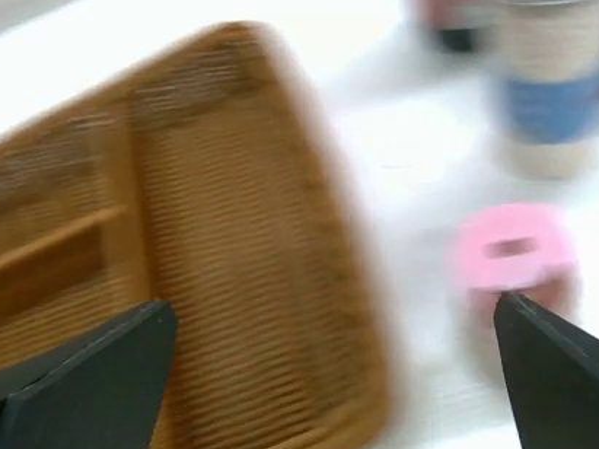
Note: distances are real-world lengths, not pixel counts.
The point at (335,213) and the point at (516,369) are 7.0in apart.
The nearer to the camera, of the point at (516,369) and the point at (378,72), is the point at (516,369).
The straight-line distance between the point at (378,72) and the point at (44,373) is 13.8in.
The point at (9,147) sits 16.7in from the camera.
